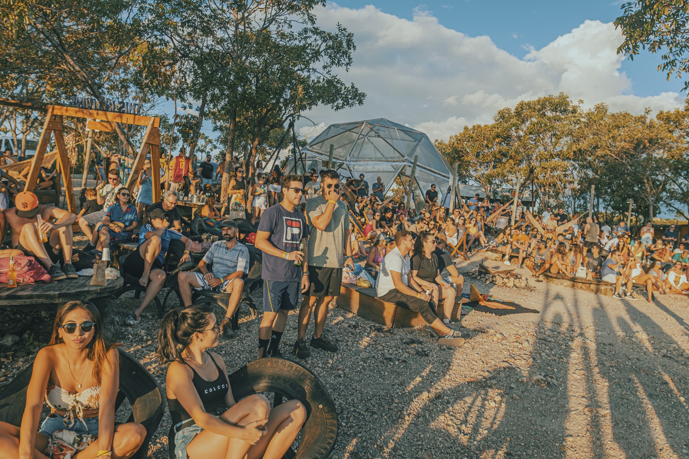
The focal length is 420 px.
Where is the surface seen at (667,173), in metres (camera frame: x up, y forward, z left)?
(2.91, 21.83, -16.70)

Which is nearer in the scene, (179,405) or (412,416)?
(179,405)

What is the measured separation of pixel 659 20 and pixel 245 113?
412 inches

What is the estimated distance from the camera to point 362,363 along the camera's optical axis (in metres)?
4.41

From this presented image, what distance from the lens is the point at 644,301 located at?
9.77m

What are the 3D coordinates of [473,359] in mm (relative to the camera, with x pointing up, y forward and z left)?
(-1487, 4804, -1473)

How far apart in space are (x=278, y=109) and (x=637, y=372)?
35.8 ft

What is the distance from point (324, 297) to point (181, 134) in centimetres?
1266

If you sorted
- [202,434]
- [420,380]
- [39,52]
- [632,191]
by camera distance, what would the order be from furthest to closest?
[632,191], [39,52], [420,380], [202,434]

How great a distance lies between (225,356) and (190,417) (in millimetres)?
2043

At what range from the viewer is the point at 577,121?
84.7 ft

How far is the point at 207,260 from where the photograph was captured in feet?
16.9

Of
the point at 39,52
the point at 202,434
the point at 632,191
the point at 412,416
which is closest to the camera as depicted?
the point at 202,434

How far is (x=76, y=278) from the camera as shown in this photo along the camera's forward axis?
13.2 ft

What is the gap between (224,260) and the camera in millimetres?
5109

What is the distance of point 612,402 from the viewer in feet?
13.4

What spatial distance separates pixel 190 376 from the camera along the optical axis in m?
2.20

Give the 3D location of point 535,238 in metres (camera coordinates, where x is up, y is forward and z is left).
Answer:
(-0.30, 13.69, -6.20)

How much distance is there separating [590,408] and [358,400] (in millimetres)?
2202

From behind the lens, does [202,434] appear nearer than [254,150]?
Yes

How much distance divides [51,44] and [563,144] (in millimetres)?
26068

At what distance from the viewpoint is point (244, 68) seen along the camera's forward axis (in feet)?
36.2
